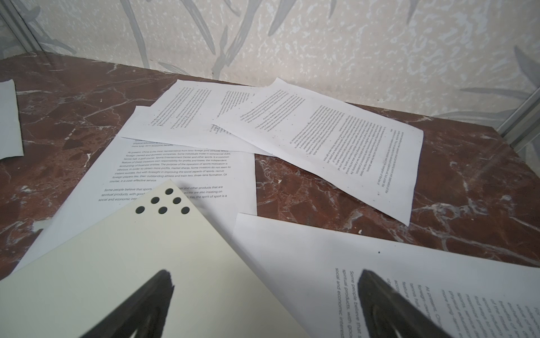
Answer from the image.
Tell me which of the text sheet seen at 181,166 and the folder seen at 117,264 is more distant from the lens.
text sheet

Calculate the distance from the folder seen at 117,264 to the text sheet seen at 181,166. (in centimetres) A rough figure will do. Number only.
12

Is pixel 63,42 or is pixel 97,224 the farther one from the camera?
pixel 63,42

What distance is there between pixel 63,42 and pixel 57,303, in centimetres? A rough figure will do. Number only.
72

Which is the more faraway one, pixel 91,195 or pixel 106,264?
pixel 91,195

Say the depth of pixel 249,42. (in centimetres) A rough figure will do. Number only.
40

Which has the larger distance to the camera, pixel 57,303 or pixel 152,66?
pixel 152,66

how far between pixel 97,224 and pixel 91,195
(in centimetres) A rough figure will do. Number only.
5

